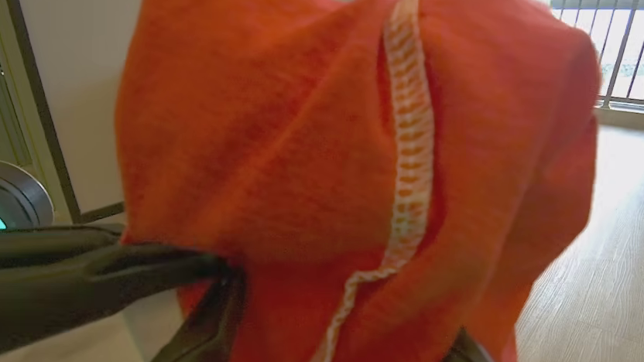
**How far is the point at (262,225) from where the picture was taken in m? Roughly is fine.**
0.08 m.

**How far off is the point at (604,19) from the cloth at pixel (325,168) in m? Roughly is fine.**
3.65 m.

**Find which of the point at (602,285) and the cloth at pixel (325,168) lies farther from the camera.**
The point at (602,285).

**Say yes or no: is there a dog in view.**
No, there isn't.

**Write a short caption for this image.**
A dark gripper holds up orange-red fabric with a pale stitched seam in a bright room.

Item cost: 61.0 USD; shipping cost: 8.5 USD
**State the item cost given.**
The item cost is 61.0 USD.

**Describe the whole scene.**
A piece of orange-red fabric with a pale stitched seam fills most of the view, with dark gripper fingers at the lower left and bottom edge. Behind it are a pale floor, a light panel with a dark edge on the left, and a railing in bright light at the upper right.

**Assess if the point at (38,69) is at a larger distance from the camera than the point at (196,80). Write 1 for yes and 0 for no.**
1

